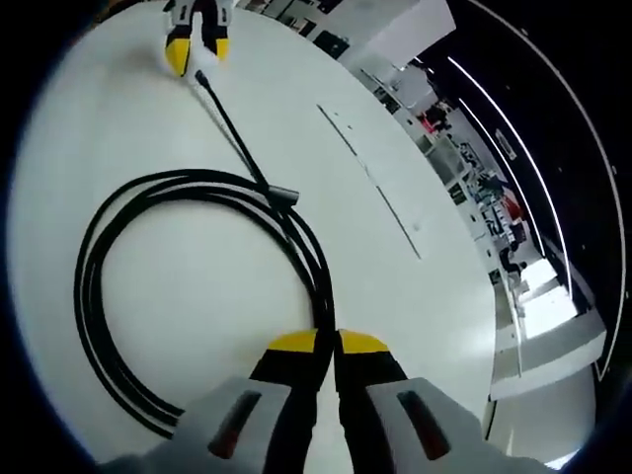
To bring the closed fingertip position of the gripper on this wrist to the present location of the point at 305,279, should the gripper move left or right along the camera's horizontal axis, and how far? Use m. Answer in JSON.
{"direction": "left", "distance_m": 0.027}

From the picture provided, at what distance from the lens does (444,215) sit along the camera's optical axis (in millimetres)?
504

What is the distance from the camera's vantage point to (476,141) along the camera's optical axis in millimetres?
4760

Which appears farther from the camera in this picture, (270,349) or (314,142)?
(314,142)

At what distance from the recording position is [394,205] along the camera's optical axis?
11.78 inches

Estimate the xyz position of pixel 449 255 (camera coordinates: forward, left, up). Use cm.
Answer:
(38.8, -25.9, -3.1)

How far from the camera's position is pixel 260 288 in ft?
0.403

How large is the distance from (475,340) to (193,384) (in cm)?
48.3

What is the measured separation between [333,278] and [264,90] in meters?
0.275

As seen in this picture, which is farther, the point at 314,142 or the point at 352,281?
the point at 314,142

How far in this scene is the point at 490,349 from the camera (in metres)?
0.397

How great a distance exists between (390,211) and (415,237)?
0.197 ft

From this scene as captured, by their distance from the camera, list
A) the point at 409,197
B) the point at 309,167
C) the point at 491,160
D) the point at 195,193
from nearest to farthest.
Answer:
the point at 195,193
the point at 309,167
the point at 409,197
the point at 491,160

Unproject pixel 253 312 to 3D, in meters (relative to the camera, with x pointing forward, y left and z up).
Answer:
(0.113, 0.044, -0.043)

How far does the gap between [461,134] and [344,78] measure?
6673 mm

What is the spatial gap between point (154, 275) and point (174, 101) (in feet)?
0.580

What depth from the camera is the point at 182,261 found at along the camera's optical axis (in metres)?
0.098

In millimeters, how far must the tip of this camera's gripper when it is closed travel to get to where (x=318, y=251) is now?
56

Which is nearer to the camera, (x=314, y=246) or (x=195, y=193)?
(x=195, y=193)

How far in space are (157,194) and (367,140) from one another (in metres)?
0.368

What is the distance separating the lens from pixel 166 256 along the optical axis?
3.63 inches

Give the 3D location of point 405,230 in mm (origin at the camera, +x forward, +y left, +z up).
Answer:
(286, -112, 15)

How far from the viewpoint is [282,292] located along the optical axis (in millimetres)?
132

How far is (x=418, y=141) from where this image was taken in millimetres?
1848

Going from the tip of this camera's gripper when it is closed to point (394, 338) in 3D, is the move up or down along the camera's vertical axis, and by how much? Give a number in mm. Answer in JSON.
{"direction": "down", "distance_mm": 38}

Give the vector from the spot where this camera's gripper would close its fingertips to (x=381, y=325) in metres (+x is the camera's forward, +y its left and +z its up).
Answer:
(0.047, -0.038, -0.022)

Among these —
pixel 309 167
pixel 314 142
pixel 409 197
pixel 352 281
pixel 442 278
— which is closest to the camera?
pixel 352 281
